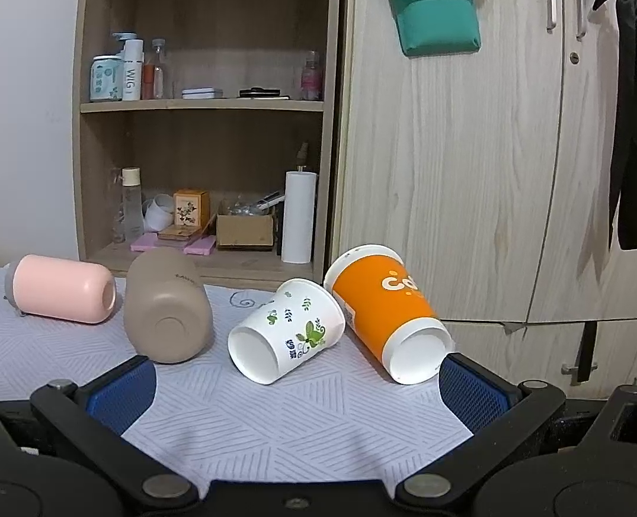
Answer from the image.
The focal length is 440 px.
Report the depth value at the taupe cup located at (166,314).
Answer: Roughly 329mm.
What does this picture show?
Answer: Four cups or cup-like containers lie on their sides on a patterned white cloth between black gripper fingers, with an open wooden shelf of bottles and boxes and pale cabinet doors behind them.
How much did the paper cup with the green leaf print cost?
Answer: The photo doesn't show what that cup cost, so I can't tell.
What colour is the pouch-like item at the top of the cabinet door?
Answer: It is green.
